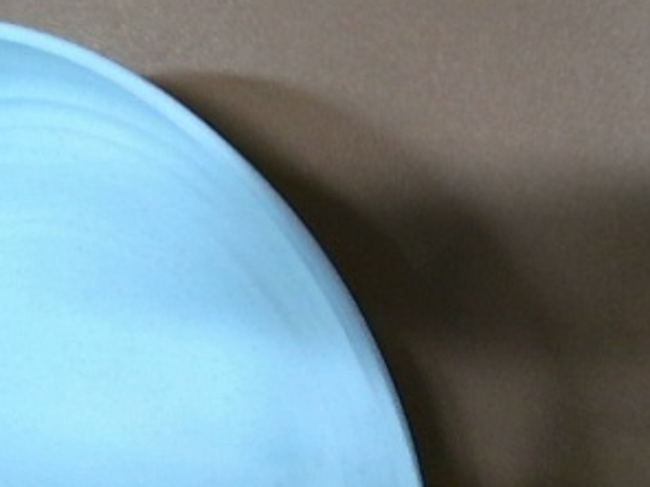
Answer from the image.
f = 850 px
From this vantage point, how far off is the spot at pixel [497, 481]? roughly 16.1 centimetres
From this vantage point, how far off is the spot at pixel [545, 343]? roughly 15.5 centimetres
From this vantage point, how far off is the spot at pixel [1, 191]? roughly 20.0 centimetres
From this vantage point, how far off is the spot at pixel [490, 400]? roughly 16.0 centimetres
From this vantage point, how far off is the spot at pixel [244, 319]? roughly 17.8 centimetres
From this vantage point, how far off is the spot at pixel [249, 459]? roughly 18.1 centimetres
